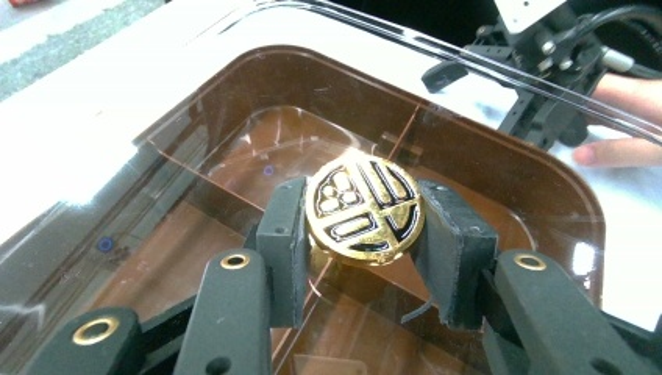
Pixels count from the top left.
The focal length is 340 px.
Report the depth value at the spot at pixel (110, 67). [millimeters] 319 mm
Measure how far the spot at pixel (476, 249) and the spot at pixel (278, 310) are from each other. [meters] 0.05 m
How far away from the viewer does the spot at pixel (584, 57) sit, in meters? 0.22 m
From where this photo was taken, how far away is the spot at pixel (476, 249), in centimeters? 7 cm
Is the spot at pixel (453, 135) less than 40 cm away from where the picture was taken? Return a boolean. True
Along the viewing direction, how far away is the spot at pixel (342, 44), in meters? 0.38 m
